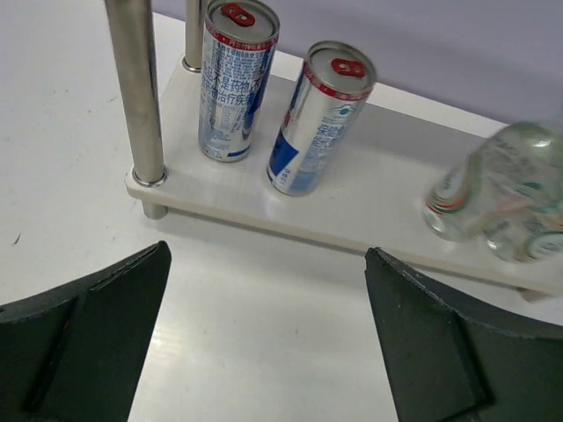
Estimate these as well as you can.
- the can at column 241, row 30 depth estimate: 23 centimeters
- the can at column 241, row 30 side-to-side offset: left by 2 centimeters
